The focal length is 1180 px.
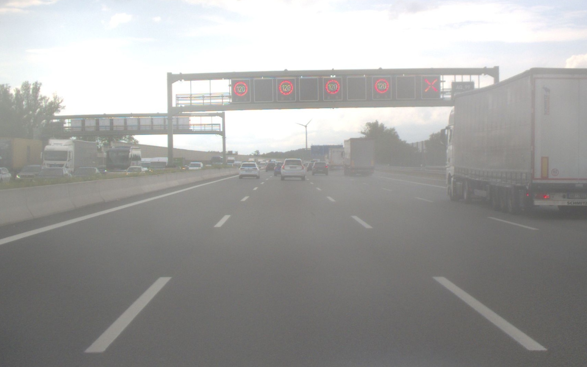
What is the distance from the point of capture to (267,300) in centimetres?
1293

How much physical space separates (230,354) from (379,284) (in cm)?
563

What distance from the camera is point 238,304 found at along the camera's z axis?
12422 millimetres

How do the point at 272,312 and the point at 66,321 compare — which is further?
the point at 272,312

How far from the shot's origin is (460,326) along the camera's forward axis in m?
11.0

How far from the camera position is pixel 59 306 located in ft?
40.3

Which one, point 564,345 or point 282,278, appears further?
point 282,278

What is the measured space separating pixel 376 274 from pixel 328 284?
1587 mm

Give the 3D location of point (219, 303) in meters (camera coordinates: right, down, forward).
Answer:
(-0.79, 1.28, 12.63)

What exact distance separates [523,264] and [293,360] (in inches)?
377

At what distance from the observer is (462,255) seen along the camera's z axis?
1946 cm

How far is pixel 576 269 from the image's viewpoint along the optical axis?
17.0m

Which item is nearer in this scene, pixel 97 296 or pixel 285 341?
pixel 285 341

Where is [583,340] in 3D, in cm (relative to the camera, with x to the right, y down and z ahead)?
(251, 136, 1027)

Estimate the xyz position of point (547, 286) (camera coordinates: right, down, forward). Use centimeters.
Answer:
(311, 126, 1450)

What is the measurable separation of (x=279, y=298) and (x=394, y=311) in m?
1.46

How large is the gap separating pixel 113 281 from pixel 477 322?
552 cm

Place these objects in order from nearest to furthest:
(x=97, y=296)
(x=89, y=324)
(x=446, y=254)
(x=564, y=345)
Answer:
1. (x=564, y=345)
2. (x=89, y=324)
3. (x=97, y=296)
4. (x=446, y=254)

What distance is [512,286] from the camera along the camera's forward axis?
14623 mm

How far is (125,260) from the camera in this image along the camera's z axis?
18.1 m

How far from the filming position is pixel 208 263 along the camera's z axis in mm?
17525

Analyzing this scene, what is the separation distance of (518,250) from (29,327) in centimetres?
1141

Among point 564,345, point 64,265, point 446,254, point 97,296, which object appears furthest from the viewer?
point 446,254
